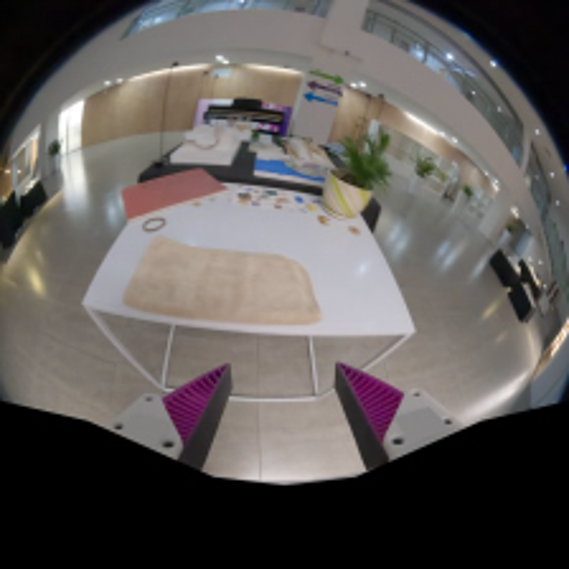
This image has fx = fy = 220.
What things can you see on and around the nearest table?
I can see a beige cloth, a reddish flat item, a small ring, many small scattered pieces, a potted plant and another table behind with items on it.
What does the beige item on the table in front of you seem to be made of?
It seems to be made of soft fabric, like a towel.
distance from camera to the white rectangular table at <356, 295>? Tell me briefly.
It's about 53.3 cm away.
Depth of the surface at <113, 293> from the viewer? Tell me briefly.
37.6 cm.
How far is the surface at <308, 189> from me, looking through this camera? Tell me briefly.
Roughly 93.9 cm from the viewpoint.
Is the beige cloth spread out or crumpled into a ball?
The beige cloth is spread out flat.
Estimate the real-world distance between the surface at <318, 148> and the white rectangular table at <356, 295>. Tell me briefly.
Best guess: 123.7 cm.
